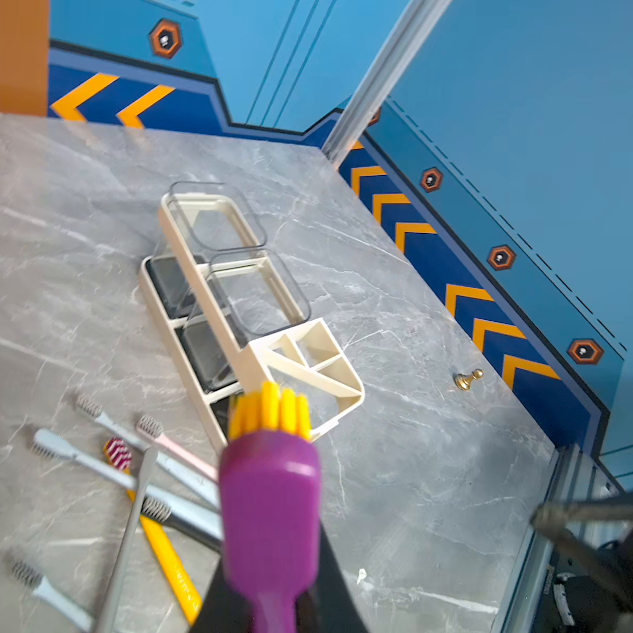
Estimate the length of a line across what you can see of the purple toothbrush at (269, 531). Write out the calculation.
True size ≈ 1.4 cm
Edges: (224, 531), (319, 531)
Size in the image = 319 − 224 = 95 px
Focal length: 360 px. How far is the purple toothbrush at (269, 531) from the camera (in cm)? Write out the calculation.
Depth = focal length × true size / size in the image = 360 × 1.4 / 95 = 5.3 cm
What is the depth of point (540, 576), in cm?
41.9
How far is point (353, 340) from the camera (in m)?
0.491
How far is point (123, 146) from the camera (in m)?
0.476
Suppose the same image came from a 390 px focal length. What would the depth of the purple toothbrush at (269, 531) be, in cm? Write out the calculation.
Depth = focal length × true size / size in the image = 390 × 1.4 / 95 = 5.7 cm
